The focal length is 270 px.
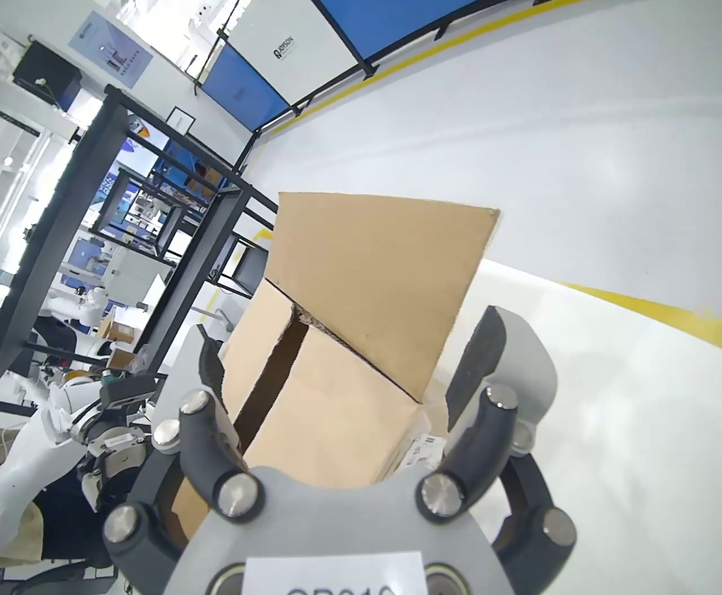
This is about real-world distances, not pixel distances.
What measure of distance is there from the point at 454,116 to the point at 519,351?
184.2 centimetres

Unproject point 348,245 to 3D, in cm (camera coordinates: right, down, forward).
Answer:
(-0.3, -4.4, 23.9)

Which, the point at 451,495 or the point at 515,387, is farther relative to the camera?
the point at 515,387

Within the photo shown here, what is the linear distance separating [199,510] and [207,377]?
30.8 cm

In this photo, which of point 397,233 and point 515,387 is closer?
point 515,387

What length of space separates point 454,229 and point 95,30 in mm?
4057

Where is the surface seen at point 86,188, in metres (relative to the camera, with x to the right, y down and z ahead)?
(-0.669, -0.276, 0.650)

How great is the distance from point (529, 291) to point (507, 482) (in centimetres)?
27.1

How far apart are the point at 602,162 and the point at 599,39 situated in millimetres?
810

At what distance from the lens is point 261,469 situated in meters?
0.06

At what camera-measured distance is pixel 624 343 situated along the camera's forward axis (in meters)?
0.22

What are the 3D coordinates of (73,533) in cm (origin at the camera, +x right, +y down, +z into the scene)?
(-66.2, 56.2, 58.2)

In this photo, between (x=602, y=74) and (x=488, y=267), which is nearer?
(x=488, y=267)

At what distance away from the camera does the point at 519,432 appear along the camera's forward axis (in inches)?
2.92

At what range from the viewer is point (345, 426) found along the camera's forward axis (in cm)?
19.8

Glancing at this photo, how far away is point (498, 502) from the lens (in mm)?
244

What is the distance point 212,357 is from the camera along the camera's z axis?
0.10m

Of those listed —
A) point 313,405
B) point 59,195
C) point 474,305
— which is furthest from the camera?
point 59,195

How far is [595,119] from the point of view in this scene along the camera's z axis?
0.96 meters

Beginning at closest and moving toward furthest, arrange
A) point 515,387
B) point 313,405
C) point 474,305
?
point 515,387
point 313,405
point 474,305

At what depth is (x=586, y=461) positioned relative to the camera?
0.21 m

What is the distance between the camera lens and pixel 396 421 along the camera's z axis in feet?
0.56

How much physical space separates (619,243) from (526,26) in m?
1.60
